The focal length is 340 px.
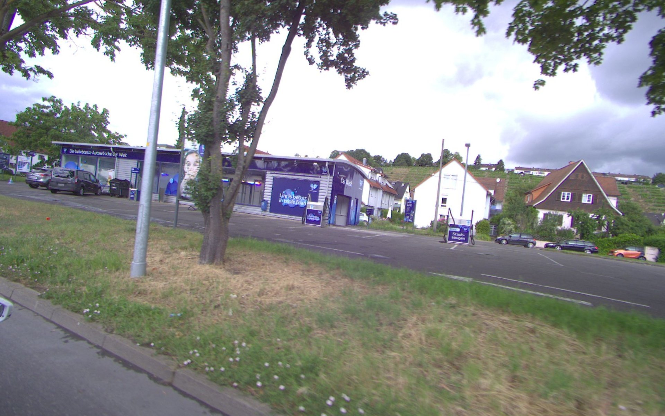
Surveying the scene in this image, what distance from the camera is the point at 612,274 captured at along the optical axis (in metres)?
11.9

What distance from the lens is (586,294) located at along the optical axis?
7.04 meters

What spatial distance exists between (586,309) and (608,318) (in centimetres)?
128

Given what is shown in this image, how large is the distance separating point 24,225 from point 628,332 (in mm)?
11204

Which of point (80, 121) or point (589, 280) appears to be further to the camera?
point (80, 121)

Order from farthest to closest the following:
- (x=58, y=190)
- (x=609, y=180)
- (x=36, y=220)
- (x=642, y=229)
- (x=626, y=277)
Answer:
(x=609, y=180) > (x=642, y=229) > (x=58, y=190) > (x=626, y=277) > (x=36, y=220)

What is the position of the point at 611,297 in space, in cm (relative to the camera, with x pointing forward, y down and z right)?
(726, 164, 590)

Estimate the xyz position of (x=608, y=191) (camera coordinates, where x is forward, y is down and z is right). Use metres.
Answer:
(44.90, -3.26, 35.97)

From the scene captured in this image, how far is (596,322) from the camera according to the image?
4225 mm

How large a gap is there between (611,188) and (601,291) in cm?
4890

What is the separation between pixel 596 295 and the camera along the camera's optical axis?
7.12 metres

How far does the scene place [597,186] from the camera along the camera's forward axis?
1647 inches

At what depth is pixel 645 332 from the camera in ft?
13.3

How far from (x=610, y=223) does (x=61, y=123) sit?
62412 mm

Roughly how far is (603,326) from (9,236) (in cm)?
1005

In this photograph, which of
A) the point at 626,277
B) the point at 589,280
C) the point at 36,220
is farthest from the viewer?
the point at 626,277

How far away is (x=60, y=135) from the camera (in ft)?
124

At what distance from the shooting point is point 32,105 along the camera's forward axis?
131ft

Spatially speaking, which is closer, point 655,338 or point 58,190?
point 655,338

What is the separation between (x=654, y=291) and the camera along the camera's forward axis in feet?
28.8

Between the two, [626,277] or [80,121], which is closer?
[626,277]

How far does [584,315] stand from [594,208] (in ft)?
155

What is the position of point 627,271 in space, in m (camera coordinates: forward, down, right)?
(13.66, 2.09, 11.73)
